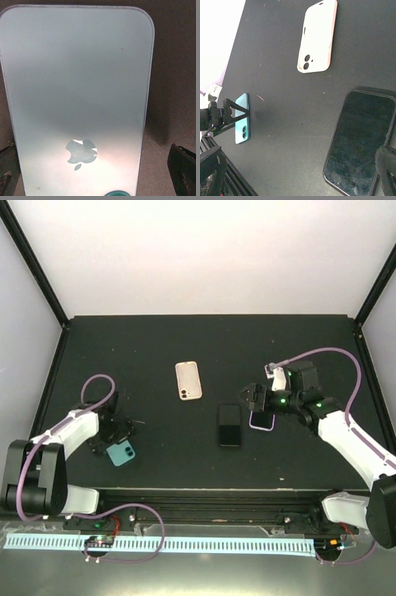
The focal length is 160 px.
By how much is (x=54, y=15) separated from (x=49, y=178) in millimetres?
88

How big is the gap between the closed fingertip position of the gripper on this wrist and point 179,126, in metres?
0.056

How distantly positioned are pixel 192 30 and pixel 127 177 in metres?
0.091

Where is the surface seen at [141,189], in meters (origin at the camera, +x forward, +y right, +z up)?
(0.116, 0.032, -0.067)

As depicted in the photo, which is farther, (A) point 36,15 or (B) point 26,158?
(B) point 26,158

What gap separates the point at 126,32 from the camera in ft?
0.242

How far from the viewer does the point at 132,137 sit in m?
0.091

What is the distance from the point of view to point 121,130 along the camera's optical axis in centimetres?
8.9

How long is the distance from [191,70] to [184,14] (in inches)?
1.17

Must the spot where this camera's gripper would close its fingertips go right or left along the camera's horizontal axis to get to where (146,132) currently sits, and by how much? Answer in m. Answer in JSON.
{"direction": "right", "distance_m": 0.032}

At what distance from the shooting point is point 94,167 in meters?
0.094

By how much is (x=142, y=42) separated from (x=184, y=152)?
0.059m

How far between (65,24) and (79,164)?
75 mm

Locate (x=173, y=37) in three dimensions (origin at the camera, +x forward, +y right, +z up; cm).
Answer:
(8.4, 3.9, 3.1)

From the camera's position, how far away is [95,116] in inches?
3.33

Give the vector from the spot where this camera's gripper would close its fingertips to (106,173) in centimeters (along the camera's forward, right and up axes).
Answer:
(0.1, 0.7, -1.2)

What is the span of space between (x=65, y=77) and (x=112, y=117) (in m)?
0.032

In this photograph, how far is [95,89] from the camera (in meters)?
0.080

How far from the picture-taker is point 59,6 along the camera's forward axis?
0.069m

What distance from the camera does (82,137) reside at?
8.7 centimetres

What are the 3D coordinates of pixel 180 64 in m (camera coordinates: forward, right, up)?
(0.089, 0.046, 0.018)

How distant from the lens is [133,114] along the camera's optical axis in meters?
0.087
